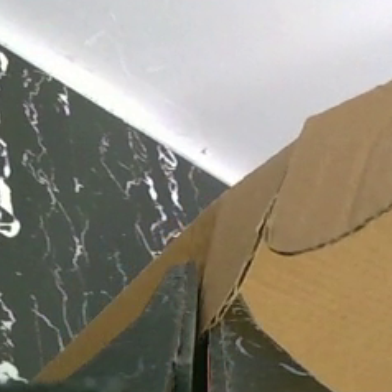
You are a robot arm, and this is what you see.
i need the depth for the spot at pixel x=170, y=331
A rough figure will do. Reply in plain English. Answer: Estimated at 10 centimetres.
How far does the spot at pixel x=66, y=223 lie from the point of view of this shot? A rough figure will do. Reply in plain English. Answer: 47 centimetres, roughly.
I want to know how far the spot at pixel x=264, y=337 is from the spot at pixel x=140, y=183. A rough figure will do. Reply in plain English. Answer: 50 centimetres or so.
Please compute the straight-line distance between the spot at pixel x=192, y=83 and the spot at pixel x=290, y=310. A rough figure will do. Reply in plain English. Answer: I'd say 50 centimetres.
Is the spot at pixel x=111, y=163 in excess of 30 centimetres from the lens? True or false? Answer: True
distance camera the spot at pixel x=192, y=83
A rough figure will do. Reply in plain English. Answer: Maybe 67 centimetres.
